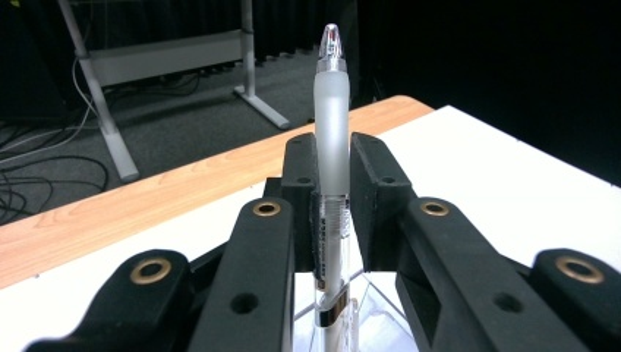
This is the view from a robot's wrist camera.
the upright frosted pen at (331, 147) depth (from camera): 9.6 centimetres
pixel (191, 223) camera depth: 31.9 centimetres
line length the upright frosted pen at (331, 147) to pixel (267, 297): 5.4 centimetres
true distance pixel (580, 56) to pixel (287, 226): 80.6 centimetres
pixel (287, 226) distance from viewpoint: 6.8 centimetres
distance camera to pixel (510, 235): 33.9 centimetres
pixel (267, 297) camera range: 5.1 centimetres
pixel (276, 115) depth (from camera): 175.9 centimetres
